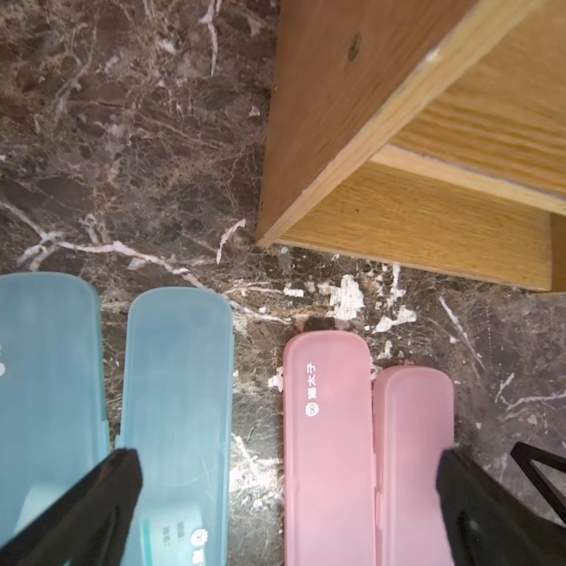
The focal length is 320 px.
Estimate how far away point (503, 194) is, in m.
0.134
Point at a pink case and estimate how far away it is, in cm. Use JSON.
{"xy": [327, 358], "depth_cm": 26.2}
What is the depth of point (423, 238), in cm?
29.6
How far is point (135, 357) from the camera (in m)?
0.224
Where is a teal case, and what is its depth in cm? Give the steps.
Location: (178, 386)
Endpoints: (120, 428), (229, 432)
Apparent size = sqrt((229 - 120)^2 + (432 - 428)^2) = 109 px
True size ≈ 7.4 cm
Distance = focal length * true size / apparent size = 320 * 7.4 / 109 = 21.7 cm
